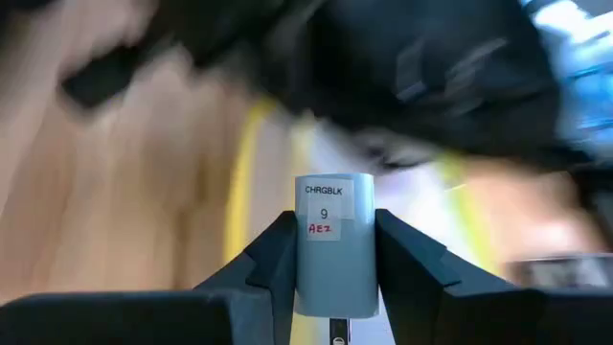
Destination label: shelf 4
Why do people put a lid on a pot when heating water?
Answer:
A lid keeps the heat in, so the water boils sooner.
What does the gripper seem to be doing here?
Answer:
Holding a small labelled block
Under 0.39 m from the camera, pixel 333,140? True or false?
Answer:
true
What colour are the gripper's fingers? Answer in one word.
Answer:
Black
Camera distance of the labelled grey charger block @ 332,239? Roughly is fine. Use a full sentence.
Answer:
The camera is 0.09 m from the labelled grey charger block @ 332,239.
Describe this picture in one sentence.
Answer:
A dark gripper holds a small pale grey block with a white label, in front of a very blurry background with dark shapes, yellow strips and brown areas.
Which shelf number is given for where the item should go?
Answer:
Shelf 4
